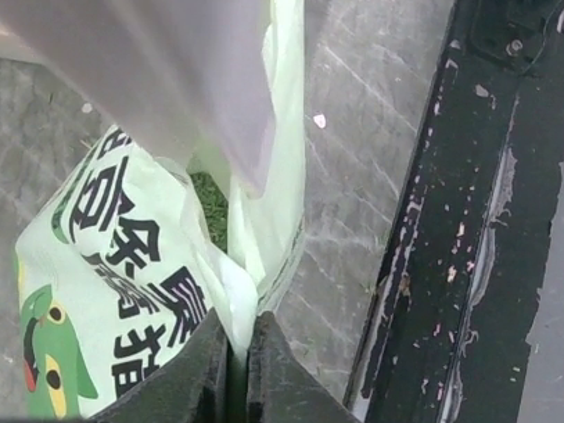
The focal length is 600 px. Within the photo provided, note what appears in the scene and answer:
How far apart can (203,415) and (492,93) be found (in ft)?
1.445

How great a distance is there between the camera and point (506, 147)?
46.0cm

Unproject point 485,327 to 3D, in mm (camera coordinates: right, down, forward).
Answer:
(143, 82, 418)

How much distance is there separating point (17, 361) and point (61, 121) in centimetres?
15.4

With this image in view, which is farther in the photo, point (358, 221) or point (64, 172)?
point (358, 221)

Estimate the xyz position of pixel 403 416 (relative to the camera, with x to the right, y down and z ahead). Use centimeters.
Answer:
(8.1, 13.7, 39.1)

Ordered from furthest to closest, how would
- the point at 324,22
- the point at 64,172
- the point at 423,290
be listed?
the point at 324,22 > the point at 423,290 > the point at 64,172

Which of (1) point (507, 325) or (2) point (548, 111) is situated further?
(2) point (548, 111)

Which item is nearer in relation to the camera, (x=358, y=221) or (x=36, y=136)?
(x=36, y=136)

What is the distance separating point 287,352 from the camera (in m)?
0.111

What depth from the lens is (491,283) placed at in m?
0.427

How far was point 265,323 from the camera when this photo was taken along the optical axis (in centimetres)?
12.8

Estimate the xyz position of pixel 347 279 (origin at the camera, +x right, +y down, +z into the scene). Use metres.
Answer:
(0.044, 0.047, 0.408)

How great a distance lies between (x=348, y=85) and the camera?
445 millimetres

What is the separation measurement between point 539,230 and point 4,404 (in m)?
0.384

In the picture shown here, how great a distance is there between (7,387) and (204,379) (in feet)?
0.978

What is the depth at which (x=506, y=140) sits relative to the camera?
0.462m

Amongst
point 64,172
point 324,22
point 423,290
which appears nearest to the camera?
point 64,172

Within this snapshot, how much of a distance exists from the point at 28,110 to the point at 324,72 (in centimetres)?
20.5

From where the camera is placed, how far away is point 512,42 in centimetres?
47.5

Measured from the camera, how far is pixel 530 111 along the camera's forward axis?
1.551 ft

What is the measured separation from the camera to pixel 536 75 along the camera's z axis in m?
0.481

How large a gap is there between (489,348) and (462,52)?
227 mm
